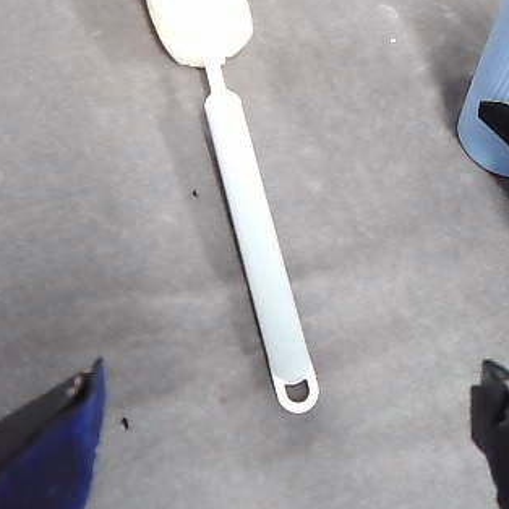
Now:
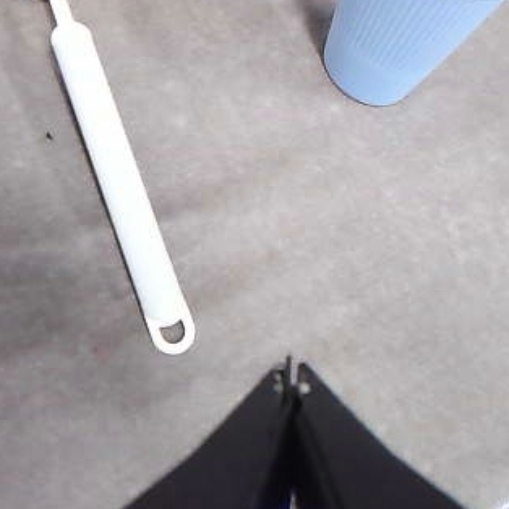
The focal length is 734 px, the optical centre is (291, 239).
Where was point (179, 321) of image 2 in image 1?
[303, 381]
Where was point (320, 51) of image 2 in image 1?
[454, 122]
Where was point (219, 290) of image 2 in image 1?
[344, 354]
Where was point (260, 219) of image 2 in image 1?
[387, 286]
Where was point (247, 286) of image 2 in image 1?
[371, 351]
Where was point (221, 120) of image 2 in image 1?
[354, 186]
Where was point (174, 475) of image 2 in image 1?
on the gripper
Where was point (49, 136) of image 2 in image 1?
[195, 194]
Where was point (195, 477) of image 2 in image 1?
on the gripper
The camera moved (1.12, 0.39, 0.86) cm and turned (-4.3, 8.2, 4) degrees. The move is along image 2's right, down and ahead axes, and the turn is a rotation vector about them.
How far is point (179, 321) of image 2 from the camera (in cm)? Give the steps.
Same point in image 1: (303, 381)
Lens distortion: small
Without the rotation = (303, 381) rotated by (4.3, -8.2, -4) degrees = (206, 328)
Disparity in x = 206 − 179 = 27 px
Pixels from centre = 206 − 291 = -85 px
Depth = (focal length × move right − pixels from centre × move ahead) ÷ disparity = (734 × 1.12 − (-85) × 0.86) ÷ 27 = (822.08 − (-73.1)) ÷ 27 = 895.18 ÷ 27 = 33.2 cm
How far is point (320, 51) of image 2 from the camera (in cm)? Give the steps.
Same point in image 1: (454, 122)
Lens distortion: small
Without the rotation = (454, 122) rotated by (4.3, -8.2, -4) degrees = (338, 60)
Disparity in x = 338 − 320 = 18 px
Pixels from centre = 338 − 291 = 47 px
Depth = (focal length × move right − pixels from centre × move ahead) ÷ disparity = (734 × 1.12 − 47 × 0.86) ÷ 18 = (822.08 − 40.42) ÷ 18 = 781.66 ÷ 18 = 43.4 cm
